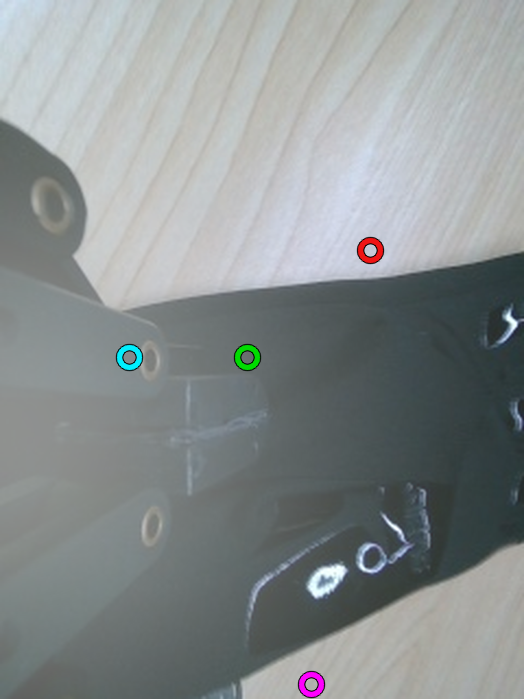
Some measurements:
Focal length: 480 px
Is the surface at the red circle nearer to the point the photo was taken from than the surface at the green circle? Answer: No
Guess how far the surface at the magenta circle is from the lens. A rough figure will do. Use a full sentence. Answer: From the lens, the surface at the magenta circle is about 138 millimetres away.
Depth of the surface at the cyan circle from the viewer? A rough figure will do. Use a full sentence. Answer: Along the camera's viewing axis, the surface at the cyan circle is 67 millimetres out.
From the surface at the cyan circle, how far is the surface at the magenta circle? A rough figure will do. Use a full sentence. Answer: Measured point to point, the surface at the cyan circle and the surface at the magenta circle are 128 millimetres apart.
